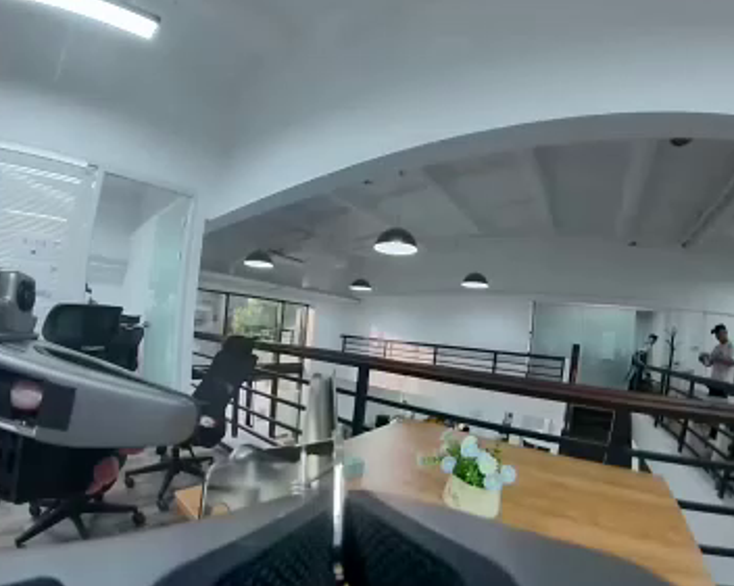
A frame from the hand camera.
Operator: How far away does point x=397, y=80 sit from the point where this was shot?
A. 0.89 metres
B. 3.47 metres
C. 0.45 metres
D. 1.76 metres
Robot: D.
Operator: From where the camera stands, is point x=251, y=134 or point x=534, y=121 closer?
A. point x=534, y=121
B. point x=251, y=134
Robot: A.
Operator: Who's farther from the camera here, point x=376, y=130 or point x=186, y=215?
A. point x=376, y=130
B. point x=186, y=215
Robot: B.
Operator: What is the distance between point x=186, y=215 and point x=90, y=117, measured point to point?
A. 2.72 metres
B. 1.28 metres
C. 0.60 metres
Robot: B.
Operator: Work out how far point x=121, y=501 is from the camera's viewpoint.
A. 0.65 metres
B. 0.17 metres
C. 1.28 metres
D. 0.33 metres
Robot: C.
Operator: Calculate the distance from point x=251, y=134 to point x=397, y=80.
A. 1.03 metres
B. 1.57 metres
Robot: B.
